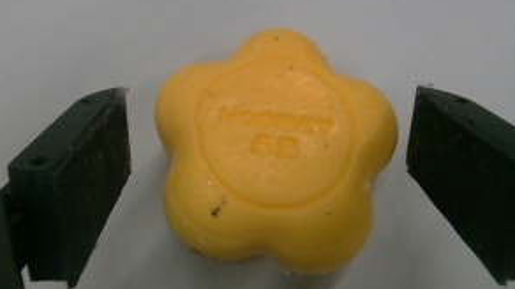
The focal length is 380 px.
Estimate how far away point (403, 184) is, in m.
0.121
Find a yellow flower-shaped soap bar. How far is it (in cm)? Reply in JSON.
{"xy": [277, 127], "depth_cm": 9.3}
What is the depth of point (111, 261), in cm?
11.2
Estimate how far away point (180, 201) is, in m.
0.089
